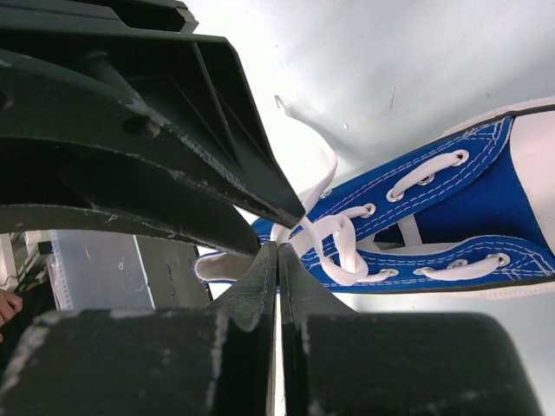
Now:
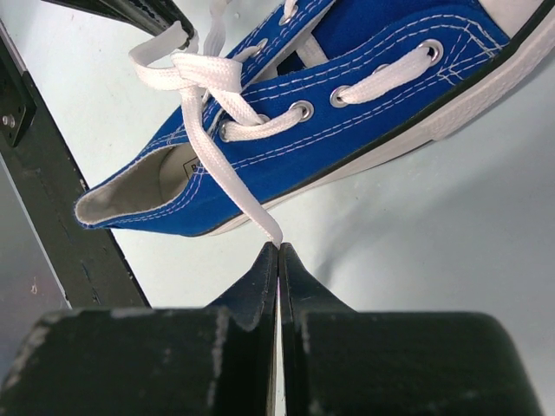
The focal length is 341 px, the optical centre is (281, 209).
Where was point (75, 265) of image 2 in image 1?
[160, 264]
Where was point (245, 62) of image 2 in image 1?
[355, 221]
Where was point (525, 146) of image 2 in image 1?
out of view
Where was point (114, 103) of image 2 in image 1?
hidden
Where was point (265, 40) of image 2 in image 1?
[373, 207]
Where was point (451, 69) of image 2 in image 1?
[513, 271]
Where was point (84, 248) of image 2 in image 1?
[171, 254]
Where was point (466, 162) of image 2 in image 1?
[511, 316]
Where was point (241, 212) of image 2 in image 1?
hidden
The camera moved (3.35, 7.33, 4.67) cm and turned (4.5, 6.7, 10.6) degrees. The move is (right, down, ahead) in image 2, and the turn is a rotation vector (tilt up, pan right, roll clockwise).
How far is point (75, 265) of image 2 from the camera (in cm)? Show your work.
In image 1: (160, 264)
Lens distortion: small
Corrected for the turn = (160, 264) rotated by (-4.5, -6.7, -10.6) degrees = (126, 322)
Parallax in y = 322 - 265 = 57 px
Pixels from centre = 322 - 209 = 113 px
Depth = (focal length × move down - pixels from centre × move ahead) / parallax = (341 × 7.33 - 113 × 4.67) / 57 = (2499.53 - 527.71) / 57 = 1971.82 / 57 = 34.6 cm
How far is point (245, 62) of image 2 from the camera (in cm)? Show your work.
In image 1: (355, 221)
Lens distortion: small
Corrected for the turn = (355, 221) rotated by (-4.5, -6.7, -10.6) degrees = (318, 237)
Parallax in y = 237 - 62 = 175 px
Pixels from centre = 237 - 209 = 28 px
Depth = (focal length × move down - pixels from centre × move ahead) / parallax = (341 × 7.33 - 28 × 4.67) / 175 = (2499.53 - 130.76) / 175 = 2368.77 / 175 = 13.5 cm
